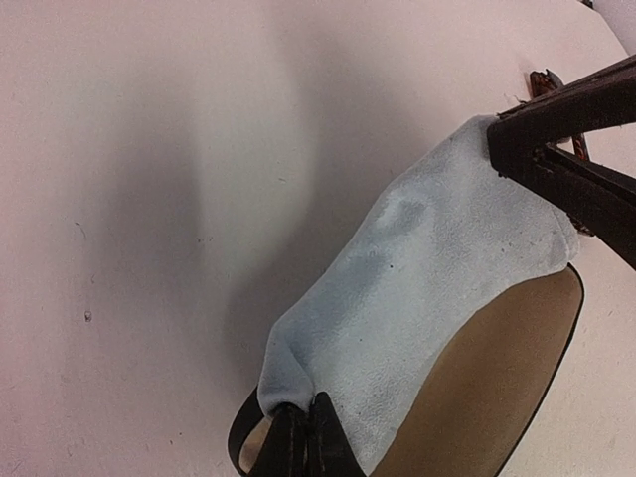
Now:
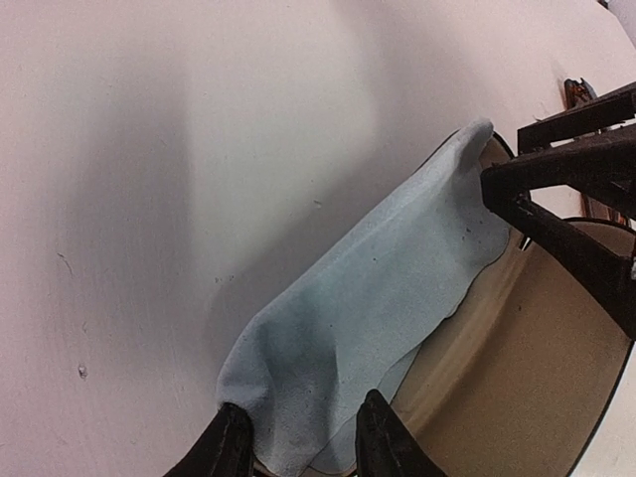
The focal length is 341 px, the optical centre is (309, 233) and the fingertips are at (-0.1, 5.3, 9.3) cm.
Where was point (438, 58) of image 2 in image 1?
[395, 65]
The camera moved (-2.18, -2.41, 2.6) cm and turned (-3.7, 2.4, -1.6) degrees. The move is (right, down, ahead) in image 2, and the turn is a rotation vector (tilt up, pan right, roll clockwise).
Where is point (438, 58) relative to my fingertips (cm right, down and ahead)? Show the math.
Same point in image 1: (395, 65)
Lens distortion: too large to triangulate
Depth by eye ≈ 16.9 cm
Right of the camera ≈ 7.5 cm
Down from the camera ≈ -10.1 cm
From the fingertips = (right, down, depth) − fingertips = (7.5, -10.1, 16.9) − (-0.1, 5.3, 9.3) = (7.6, -15.4, 7.6) cm
Would closing now pinch that exact spot? no
